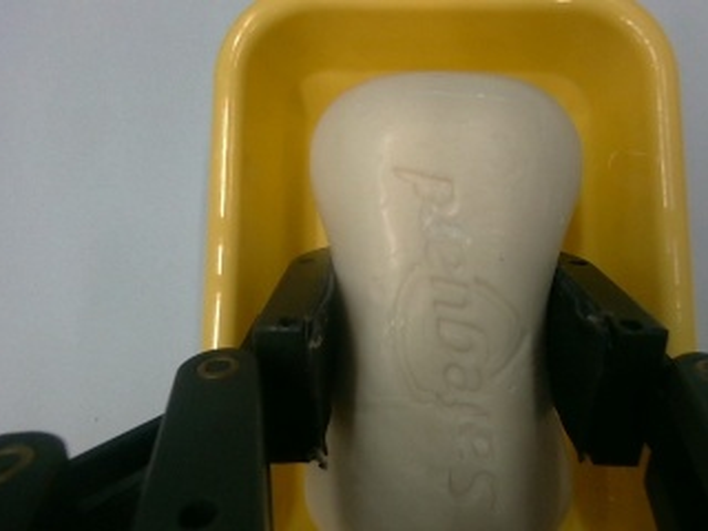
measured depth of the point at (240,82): 9.8 cm
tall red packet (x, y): No tall red packet visible
